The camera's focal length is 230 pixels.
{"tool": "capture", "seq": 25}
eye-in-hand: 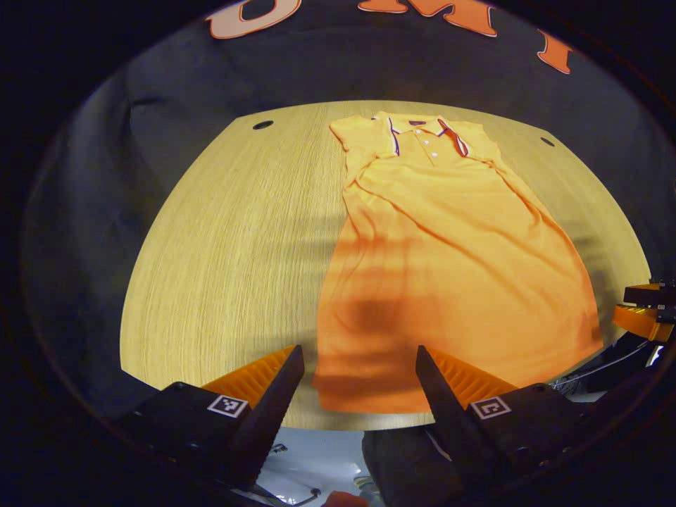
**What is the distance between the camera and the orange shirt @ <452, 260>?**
Approximately 21.5 centimetres

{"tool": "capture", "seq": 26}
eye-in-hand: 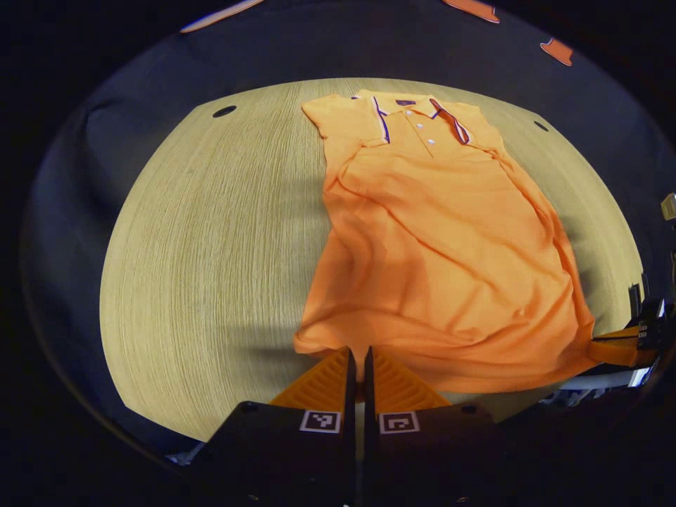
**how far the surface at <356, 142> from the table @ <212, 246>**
Approximately 21.7 centimetres

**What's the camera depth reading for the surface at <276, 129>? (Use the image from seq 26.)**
Approximately 29.6 centimetres

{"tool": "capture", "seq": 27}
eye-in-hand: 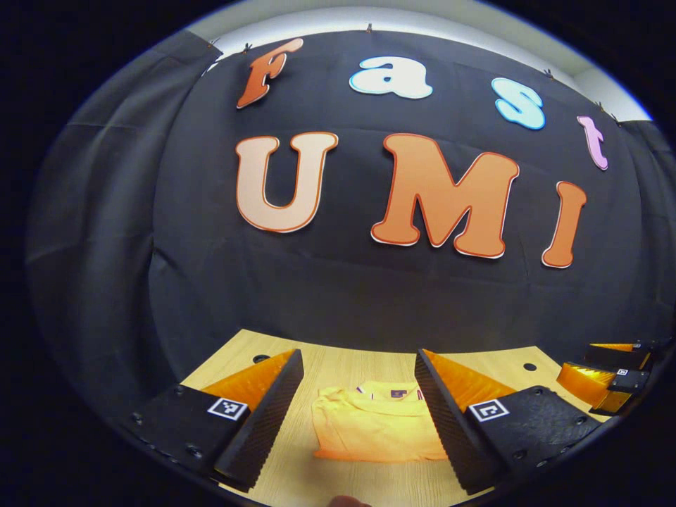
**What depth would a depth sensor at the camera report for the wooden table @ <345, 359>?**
Approximately 61.4 centimetres

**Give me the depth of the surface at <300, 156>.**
Approximately 55.2 centimetres

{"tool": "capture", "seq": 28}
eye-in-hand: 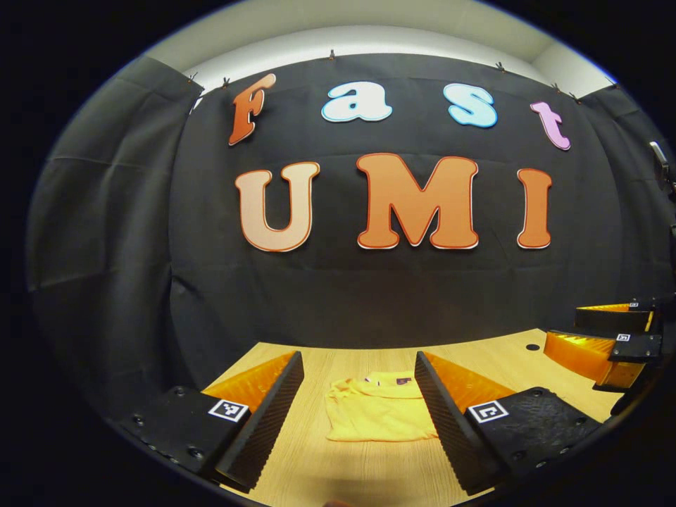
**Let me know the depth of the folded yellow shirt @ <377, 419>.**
Approximately 34.4 centimetres

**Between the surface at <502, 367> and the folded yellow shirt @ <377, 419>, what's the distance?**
Approximately 41.2 centimetres

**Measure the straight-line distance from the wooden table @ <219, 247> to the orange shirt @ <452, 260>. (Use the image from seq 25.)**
Approximately 28.1 centimetres

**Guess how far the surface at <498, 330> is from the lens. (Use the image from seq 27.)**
Approximately 55.7 centimetres

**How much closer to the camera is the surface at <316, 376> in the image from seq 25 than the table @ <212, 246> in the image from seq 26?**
3.6 centimetres

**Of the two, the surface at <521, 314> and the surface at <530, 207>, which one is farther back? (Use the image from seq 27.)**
The surface at <521, 314>

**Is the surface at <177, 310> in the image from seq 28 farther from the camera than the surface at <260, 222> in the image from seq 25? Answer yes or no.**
Yes

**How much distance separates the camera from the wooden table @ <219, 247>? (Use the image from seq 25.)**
Approximately 26.8 centimetres

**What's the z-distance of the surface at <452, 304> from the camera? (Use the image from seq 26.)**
Approximately 16.9 centimetres

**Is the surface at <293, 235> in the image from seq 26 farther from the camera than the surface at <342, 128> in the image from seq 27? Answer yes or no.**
No

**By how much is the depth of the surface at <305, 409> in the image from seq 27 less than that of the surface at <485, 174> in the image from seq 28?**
18.4 centimetres

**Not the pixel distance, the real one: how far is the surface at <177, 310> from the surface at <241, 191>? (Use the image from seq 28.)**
Approximately 54.9 centimetres

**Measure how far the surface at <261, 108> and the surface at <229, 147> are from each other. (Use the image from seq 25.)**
Approximately 27.6 centimetres

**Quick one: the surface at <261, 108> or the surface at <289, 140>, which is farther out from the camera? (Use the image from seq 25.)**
The surface at <261, 108>

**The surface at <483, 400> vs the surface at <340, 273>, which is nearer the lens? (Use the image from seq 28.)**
The surface at <483, 400>

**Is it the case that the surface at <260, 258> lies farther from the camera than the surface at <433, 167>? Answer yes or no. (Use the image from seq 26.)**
No

